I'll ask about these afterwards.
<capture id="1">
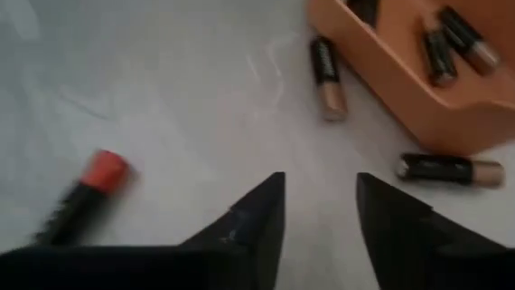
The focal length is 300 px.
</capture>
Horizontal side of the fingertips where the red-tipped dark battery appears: left
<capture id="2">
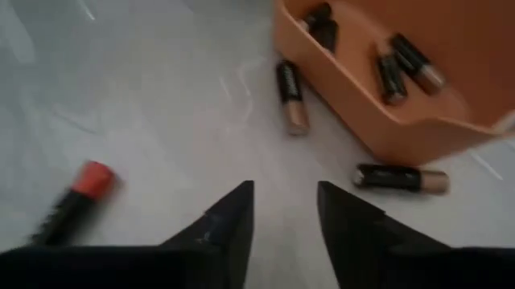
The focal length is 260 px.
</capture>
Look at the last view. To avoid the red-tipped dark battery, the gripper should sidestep right.
